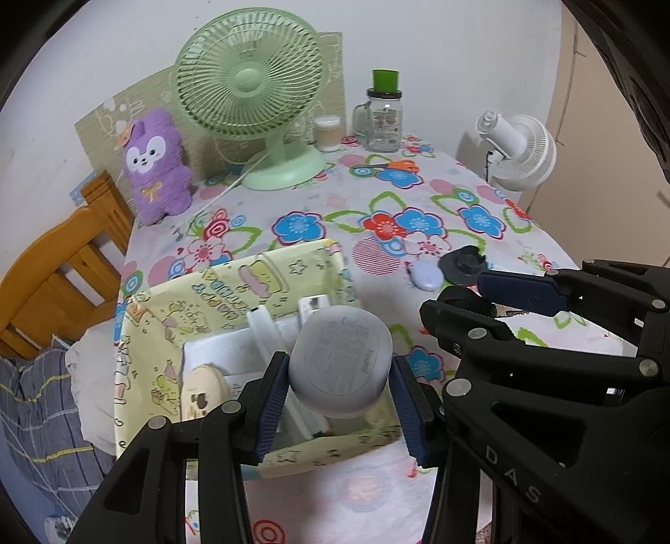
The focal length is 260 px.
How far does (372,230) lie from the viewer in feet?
1.095

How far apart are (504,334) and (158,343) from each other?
0.856 feet

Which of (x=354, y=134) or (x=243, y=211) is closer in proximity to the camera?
(x=243, y=211)

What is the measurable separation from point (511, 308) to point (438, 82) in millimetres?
742

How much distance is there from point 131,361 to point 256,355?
123mm

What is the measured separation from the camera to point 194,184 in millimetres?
475

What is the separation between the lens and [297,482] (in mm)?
177

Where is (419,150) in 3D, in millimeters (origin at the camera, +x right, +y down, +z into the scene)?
(185, -321, 499)

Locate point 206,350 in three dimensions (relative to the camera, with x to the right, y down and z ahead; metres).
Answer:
(-0.139, 0.061, 0.243)

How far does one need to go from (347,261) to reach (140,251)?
1.219 ft

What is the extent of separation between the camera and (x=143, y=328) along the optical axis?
0.597ft

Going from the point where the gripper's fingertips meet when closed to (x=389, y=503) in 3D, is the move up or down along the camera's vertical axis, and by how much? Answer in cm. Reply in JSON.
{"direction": "down", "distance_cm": 14.4}

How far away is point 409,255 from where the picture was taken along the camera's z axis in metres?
0.315

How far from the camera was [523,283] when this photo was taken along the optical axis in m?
0.102

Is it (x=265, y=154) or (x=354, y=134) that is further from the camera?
(x=354, y=134)

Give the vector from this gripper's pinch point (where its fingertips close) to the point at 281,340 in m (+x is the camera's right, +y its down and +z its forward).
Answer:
(-0.045, 0.004, 0.071)

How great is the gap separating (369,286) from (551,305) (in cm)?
21.1

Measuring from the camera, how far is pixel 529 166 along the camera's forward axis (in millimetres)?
540

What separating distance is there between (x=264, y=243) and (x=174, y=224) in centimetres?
21.9

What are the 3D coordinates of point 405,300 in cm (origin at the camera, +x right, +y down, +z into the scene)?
(7.5, 0.9, 27.7)

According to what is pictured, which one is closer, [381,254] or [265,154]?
[381,254]

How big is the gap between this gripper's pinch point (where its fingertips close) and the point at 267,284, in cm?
10.7

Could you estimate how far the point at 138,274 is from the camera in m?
0.329

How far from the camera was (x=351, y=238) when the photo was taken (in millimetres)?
337

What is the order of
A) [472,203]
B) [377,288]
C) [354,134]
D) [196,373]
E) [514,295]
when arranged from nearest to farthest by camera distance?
[514,295], [196,373], [377,288], [472,203], [354,134]

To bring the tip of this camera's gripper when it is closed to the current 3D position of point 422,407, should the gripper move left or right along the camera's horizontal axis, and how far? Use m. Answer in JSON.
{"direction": "right", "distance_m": 0.026}

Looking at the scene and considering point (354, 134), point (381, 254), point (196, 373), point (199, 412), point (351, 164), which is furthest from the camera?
point (354, 134)
